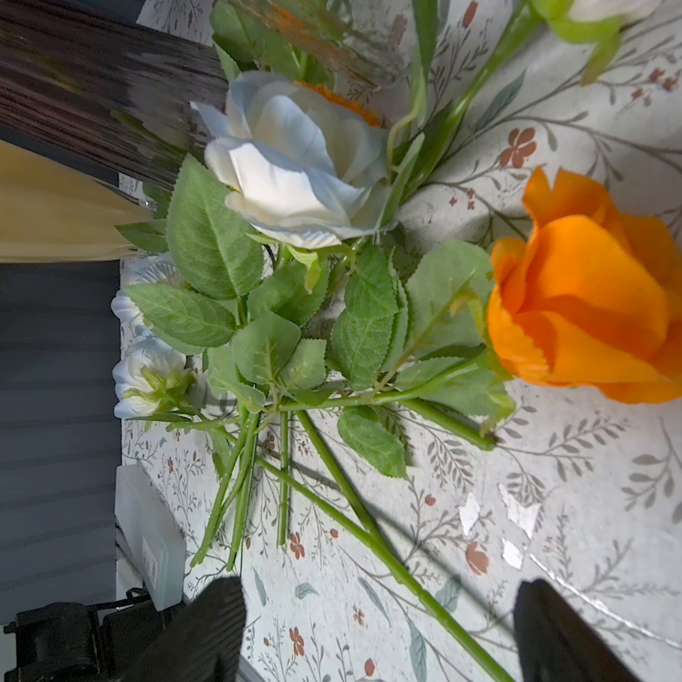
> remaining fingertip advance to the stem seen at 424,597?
Close to 6.9cm.
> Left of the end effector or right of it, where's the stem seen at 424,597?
Right for the stem seen at 424,597.
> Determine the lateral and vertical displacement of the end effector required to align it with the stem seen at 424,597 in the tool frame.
It's 1.9cm to the right and 9.5cm down in the gripper's frame.
